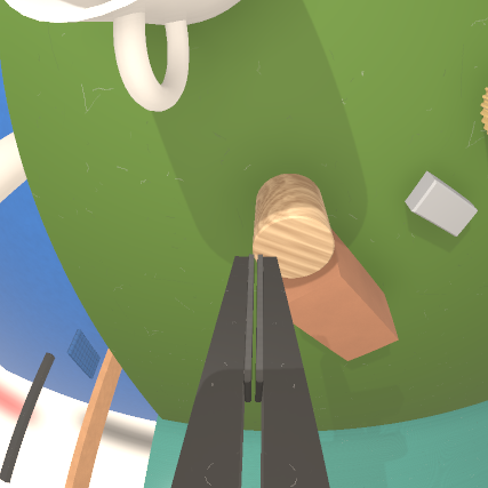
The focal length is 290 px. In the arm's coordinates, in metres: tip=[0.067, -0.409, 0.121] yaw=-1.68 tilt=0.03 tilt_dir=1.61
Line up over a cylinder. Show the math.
Cylinder: at (293, 225)
Going straight down, the gripper lands at: (262, 147)
Gap right in the picture ≈ 0.016 m
Gap up in the picture ≈ -0.020 m
Picture right, in the arm's axes = (cos(yaw), sin(yaw)) = (cos(-1.68), sin(-1.68)) = (-0.109, -0.994)
Picture up, in the arm's axes = (-sin(yaw), cos(yaw)) = (0.994, -0.109)
Move = gap right · picture right + gap up · picture up = 0.016 · (-0.109, -0.994) + (-0.020) · (0.994, -0.109) = (-0.022, -0.014) m
Goal = tip + move = (0.067, -0.409) + (-0.022, -0.014) = (0.045, -0.423) m
Length of the move = √((-0.022)² + (-0.014)²) = 0.026 m
Lined up before moving (within 0.02 m)? 0.026 ≥ 0.02, so no
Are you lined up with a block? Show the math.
Block: at (342, 306)
Going straight down, the gripper lands at: (262, 147)
Gap right in the picture ≈ 0.054 m
Gap up in the picture ≈ -0.081 m
Picture right, in the arm's axes = (cos(yaw), sin(yaw)) = (cos(-1.68), sin(-1.68)) = (-0.109, -0.994)
Picture up, in the arm's axes = (-sin(yaw), cos(yaw)) = (0.994, -0.109)
Move = gap right · picture right + gap up · picture up = 0.054 · (-0.109, -0.994) + (-0.081) · (0.994, -0.109) = (-0.086, -0.045) m
Goal = tip + move = (0.067, -0.409) + (-0.086, -0.045) = (-0.019, -0.454) m
Length of the move = √((-0.086)² + (-0.045)²) = 0.097 m
Lined up (within 0.02 m)? 0.097 ≥ 0.02, so no
